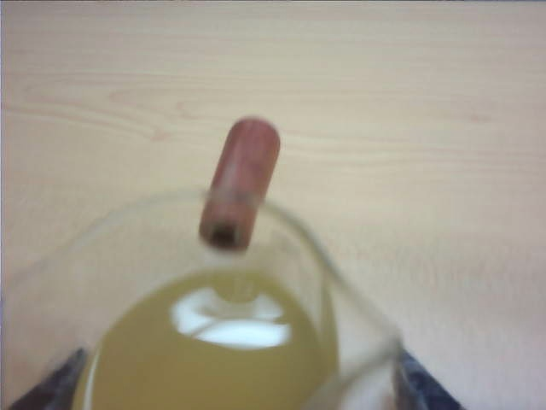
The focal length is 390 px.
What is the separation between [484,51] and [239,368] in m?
0.259

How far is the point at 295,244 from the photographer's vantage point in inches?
6.14

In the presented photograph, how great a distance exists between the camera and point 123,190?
177 millimetres

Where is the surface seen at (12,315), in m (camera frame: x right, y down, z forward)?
(-0.096, 0.040, 0.140)

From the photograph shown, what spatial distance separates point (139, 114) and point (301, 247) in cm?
13.7

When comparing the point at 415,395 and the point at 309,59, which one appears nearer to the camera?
the point at 415,395

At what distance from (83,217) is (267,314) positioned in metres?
0.091

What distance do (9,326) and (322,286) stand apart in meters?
0.112

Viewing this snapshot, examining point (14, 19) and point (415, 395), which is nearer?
point (415, 395)

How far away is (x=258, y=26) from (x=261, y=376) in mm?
291

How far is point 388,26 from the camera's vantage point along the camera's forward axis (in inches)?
12.15

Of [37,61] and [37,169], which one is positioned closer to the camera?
[37,169]

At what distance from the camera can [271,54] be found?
11.11 inches

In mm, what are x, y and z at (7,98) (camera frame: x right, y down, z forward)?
(-178, -69, 256)

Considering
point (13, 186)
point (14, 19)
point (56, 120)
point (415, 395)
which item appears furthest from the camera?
point (14, 19)

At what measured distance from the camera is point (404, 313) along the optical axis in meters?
0.123

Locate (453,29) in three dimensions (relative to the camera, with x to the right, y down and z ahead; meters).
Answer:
(0.133, -0.132, 0.296)

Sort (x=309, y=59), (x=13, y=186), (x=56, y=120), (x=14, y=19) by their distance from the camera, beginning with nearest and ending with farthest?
(x=13, y=186) → (x=56, y=120) → (x=309, y=59) → (x=14, y=19)

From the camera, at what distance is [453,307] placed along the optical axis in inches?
4.87

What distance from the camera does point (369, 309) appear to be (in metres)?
0.127

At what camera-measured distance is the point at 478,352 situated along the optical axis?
11.3 centimetres

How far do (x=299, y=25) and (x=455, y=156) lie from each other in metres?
0.201

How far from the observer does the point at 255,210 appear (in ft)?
0.538
